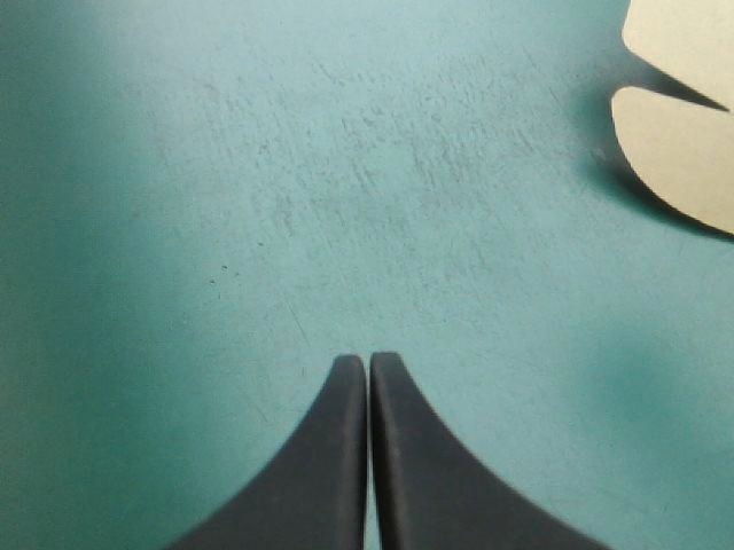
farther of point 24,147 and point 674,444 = point 24,147
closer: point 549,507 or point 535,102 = point 549,507
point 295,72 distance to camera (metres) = 0.511
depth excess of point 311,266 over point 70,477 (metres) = 0.088
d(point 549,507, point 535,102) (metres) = 0.341
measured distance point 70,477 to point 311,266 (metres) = 0.186
